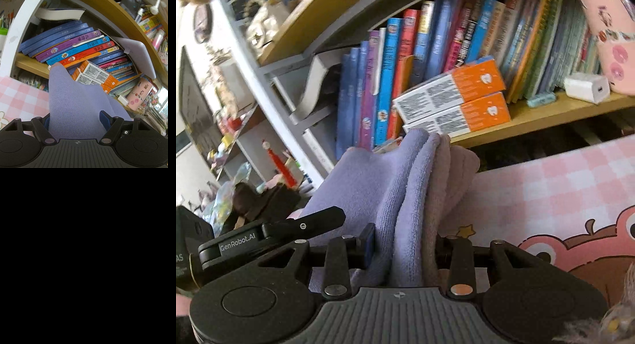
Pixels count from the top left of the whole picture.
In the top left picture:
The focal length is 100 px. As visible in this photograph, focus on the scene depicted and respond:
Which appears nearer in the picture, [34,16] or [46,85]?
[34,16]

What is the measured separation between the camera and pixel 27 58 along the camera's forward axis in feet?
0.835

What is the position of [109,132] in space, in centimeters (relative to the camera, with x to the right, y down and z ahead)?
(2.1, 3.9, 6.9)

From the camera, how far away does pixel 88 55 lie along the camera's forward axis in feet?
1.064

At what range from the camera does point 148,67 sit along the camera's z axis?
0.313 meters

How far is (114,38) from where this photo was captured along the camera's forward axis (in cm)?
33.6

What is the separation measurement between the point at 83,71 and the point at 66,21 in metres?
0.172

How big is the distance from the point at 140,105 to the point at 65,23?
1.951ft

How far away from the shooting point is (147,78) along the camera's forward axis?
1.720 ft

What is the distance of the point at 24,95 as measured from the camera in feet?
0.603

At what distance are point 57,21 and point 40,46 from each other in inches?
3.86

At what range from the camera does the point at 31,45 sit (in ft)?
0.833

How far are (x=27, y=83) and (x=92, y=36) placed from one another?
0.261 metres

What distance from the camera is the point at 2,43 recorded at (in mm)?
203

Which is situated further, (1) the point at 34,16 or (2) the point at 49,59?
(2) the point at 49,59

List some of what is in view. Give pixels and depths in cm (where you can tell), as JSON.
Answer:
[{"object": "folded lavender garment", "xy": [73, 103]}, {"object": "table", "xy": [0, 93], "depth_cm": 14.1}]

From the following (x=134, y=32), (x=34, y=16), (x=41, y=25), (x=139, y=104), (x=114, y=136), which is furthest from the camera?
(x=139, y=104)

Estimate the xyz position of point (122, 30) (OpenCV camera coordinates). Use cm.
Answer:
(15.9, -22.2, 33.3)
